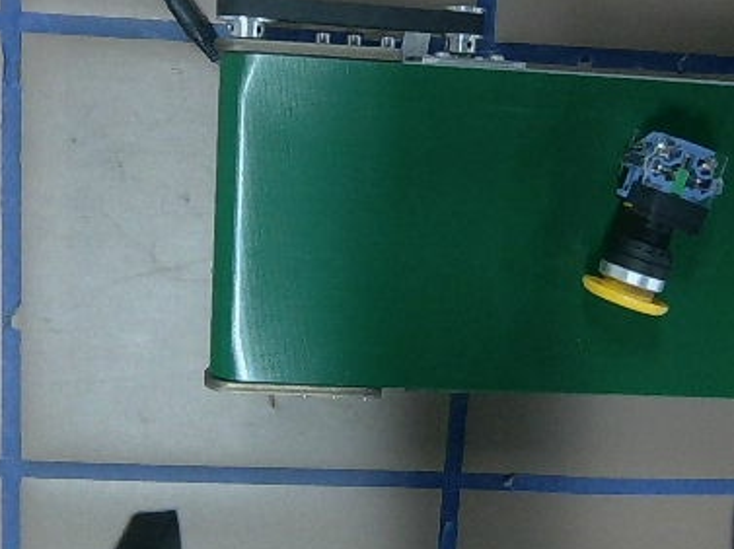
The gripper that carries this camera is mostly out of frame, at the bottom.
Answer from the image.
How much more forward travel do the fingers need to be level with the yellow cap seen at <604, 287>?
approximately 0.242 meters
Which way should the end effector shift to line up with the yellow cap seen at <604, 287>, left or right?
right
